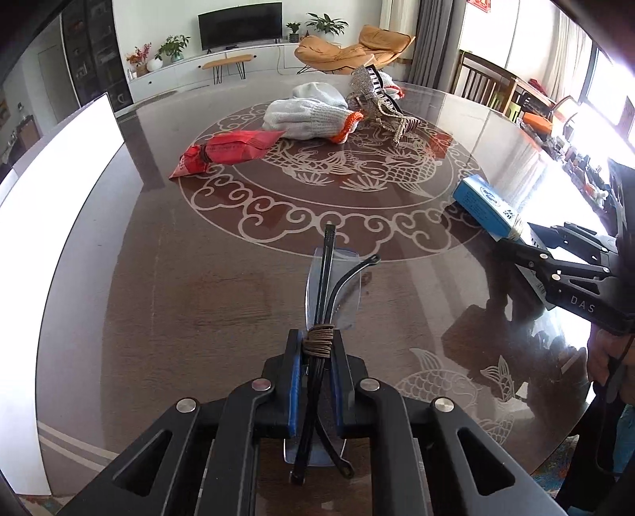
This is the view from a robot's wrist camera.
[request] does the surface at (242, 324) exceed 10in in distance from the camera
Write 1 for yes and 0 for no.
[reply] 0
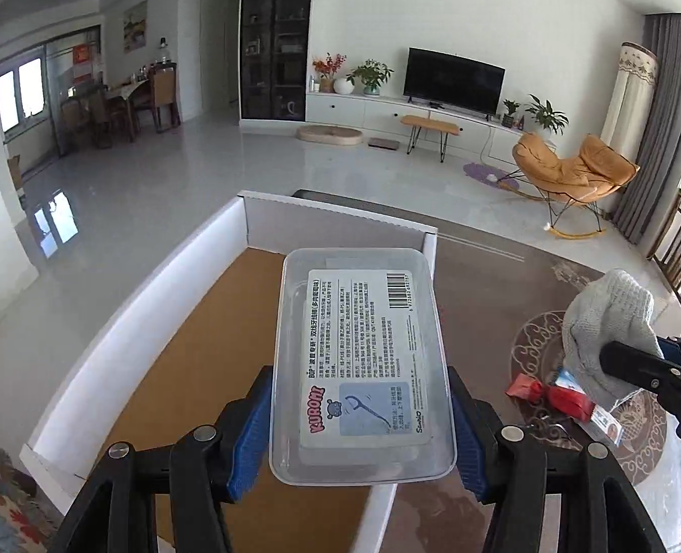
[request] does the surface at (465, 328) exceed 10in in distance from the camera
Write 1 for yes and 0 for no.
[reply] 1
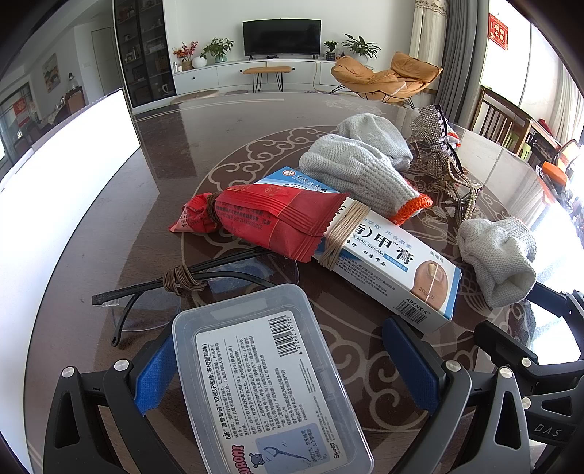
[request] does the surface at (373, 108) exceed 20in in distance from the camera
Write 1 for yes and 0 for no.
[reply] 0
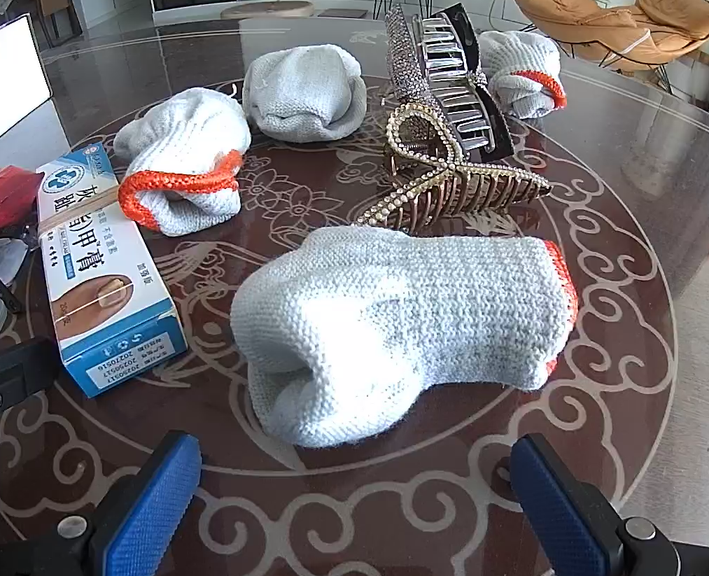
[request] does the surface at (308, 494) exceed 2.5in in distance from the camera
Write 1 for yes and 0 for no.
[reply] 1
